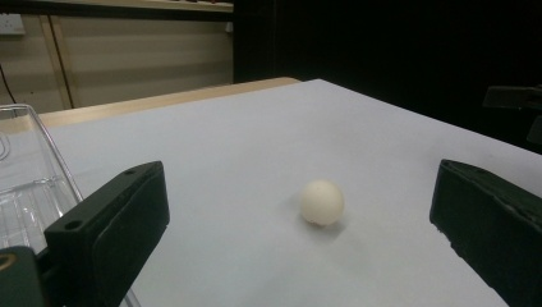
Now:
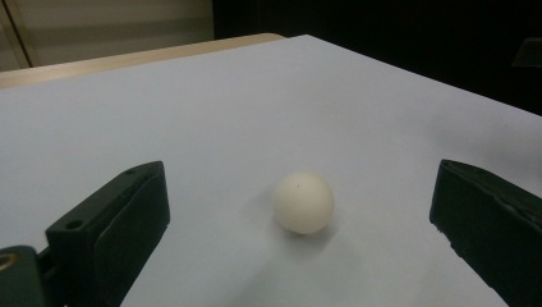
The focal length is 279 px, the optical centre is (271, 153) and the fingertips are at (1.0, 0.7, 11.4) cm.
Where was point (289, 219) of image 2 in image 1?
[312, 212]
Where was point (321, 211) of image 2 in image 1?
[335, 207]
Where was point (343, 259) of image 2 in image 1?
[352, 244]
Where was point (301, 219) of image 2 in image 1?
[320, 212]
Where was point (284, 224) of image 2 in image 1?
[307, 217]
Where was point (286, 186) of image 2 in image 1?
[309, 188]
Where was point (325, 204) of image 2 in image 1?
[338, 202]
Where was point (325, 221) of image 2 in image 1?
[338, 216]
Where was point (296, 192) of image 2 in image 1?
[317, 192]
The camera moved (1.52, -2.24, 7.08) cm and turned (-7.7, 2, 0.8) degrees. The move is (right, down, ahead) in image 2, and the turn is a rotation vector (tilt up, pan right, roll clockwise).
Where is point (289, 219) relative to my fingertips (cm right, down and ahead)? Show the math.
In image 1: (312, 212)
Lens distortion: small
With the camera's turn undone = (312, 212) rotated by (7.7, -2, -0.8) degrees = (302, 173)
Parallax in y = 173 − 219 = -46 px
Pixels from centre = 173 − 153 = 20 px
Depth = (focal length × move down − pixels from centre × move ahead) / parallax = (279 × (-2.24) − 20 × 7.08) / (-46) = (-624.96 − 141.6) / (-46) = -766.56 / (-46) = 16.7 cm
Right of the camera = (x − centre x) × depth / focal length = (289 − 271) × 16.7 / 279 = 1.1 cm
Down from the camera = (y − centre y) × depth / focal length = (219 − 153) × 16.7 / 279 = 4.0 cm
Offset = (right, down, depth) − fingertips = (1.1, 4.0, 16.7) − (1.0, 0.7, 11.4) = (0.1, 3.3, 5.3) cm
If I closed now, would that point be between the fingertips? no
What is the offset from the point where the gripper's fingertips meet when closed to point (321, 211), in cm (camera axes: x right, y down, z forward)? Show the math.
In image 1: (335, 207)
Lens distortion: small
With the camera's turn undone = (335, 207) rotated by (7.7, -2, -0.8) degrees = (324, 168)
Parallax in y = 168 − 211 = -43 px
Pixels from centre = 168 − 153 = 15 px
Depth = (focal length × move down − pixels from centre × move ahead) / parallax = (279 × (-2.24) − 15 × 7.08) / (-43) = (-624.96 − 106.2) / (-43) = -731.16 / (-43) = 17.0 cm
Right of the camera = (x − centre x) × depth / focal length = (321 − 271) × 17.0 / 279 = 3.0 cm
Down from the camera = (y − centre y) × depth / focal length = (211 − 153) × 17.0 / 279 = 3.5 cm
Offset = (right, down, depth) − fingertips = (3.0, 3.5, 17.0) − (1.0, 0.7, 11.4) = (2.0, 2.8, 5.6) cm
If I closed now, would that point be between the fingertips? no
